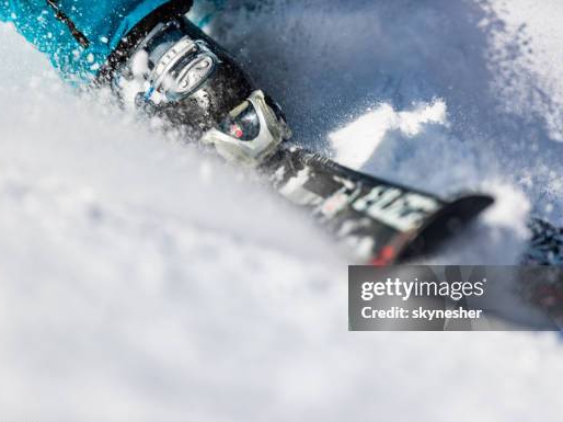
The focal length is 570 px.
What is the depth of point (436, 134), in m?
1.183
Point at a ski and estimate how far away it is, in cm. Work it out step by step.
Position in the image: (370, 206)
Edge pixels: (261, 169), (456, 232)
Apparent size = √((456 - 261)² + (232 - 169)²) = 205 px
Physical size ≈ 32.0 cm
Depth = focal length × physical size / apparent size = 570 × 32.0 / 205 = 89.0 cm
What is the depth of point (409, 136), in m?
1.184
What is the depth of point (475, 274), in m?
0.926
